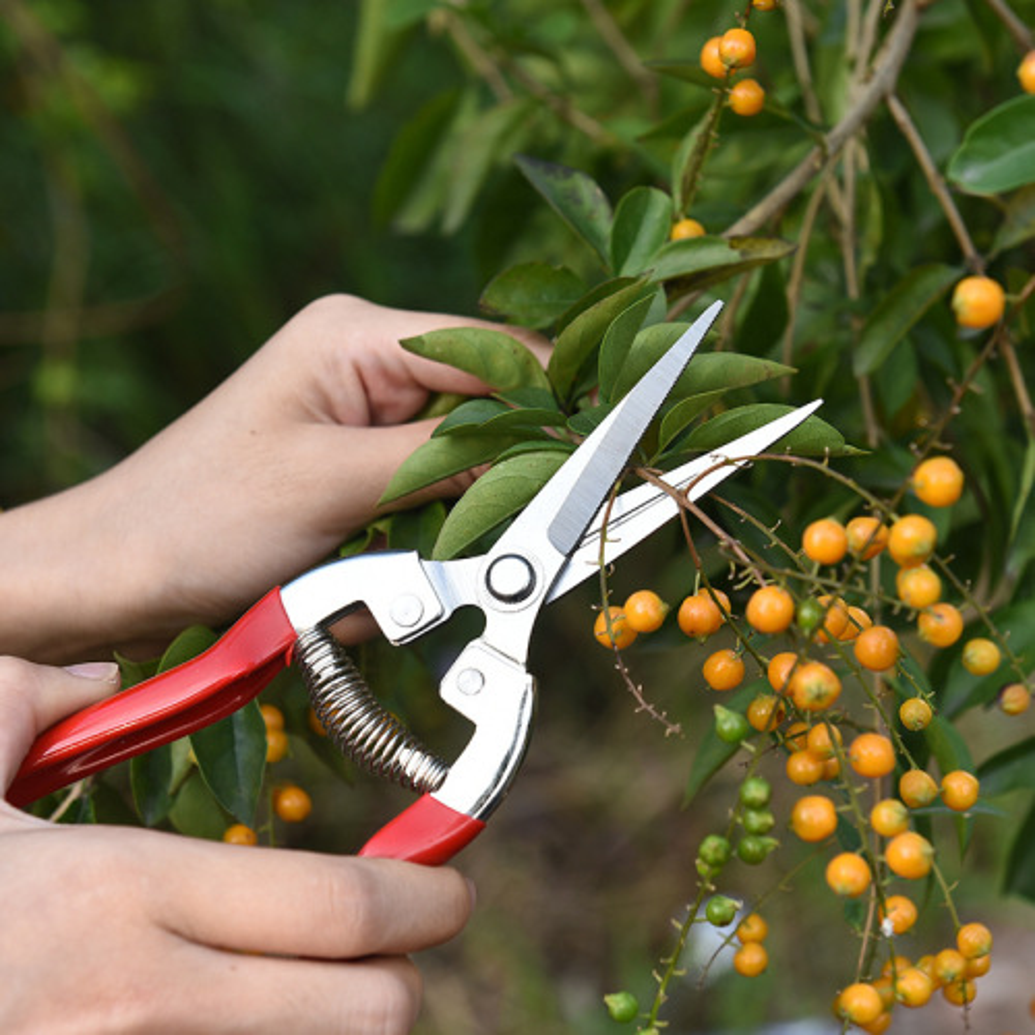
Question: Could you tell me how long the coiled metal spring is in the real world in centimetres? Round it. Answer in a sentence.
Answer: I'd say 4 cm.

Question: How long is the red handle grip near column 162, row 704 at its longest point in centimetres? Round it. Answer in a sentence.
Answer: I make the red handle grip near column 162, row 704 about 7 cm.

